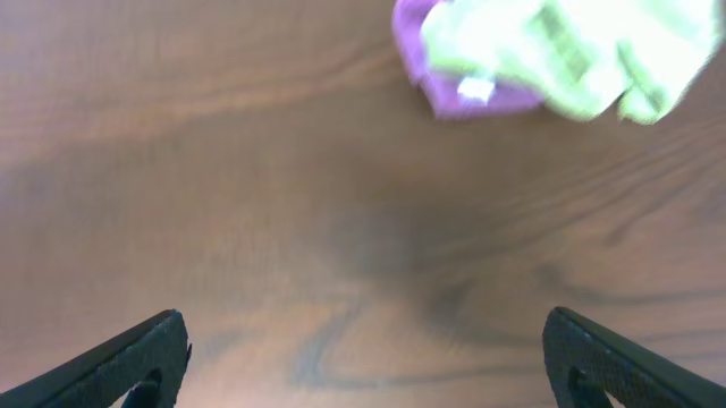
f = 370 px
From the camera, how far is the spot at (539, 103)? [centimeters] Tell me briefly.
Roughly 29.8 cm from the viewpoint.
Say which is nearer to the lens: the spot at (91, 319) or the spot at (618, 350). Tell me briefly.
It looks like the spot at (618, 350) is nearer.
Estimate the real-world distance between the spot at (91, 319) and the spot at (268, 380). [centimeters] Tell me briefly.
Looks like 13.6 cm.
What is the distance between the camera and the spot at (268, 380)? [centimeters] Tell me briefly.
It's about 23.5 cm away.
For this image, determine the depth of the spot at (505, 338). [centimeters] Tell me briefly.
Roughly 23.4 cm from the viewpoint.
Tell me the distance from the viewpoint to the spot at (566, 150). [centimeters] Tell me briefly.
It's 28.1 cm away.
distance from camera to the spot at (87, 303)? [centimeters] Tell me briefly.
Depth: 26.1 cm.
